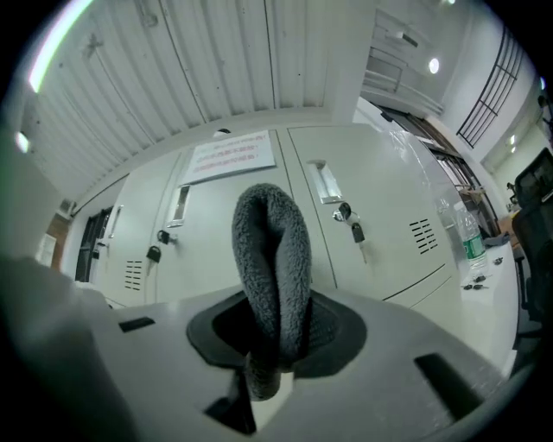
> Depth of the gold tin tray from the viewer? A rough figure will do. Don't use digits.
not in view
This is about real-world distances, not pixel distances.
> Tell me how far it is between the spot at pixel 256,312 and the spot at pixel 300,167. A rough figure will do. Don't use digits.
twenty-five centimetres
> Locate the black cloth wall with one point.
not found
> How long would a straight line from the spot at pixel 349,288 to the dark grey cloth @ 271,258 be? A rough figure will do. Don't use digits.
fifteen centimetres
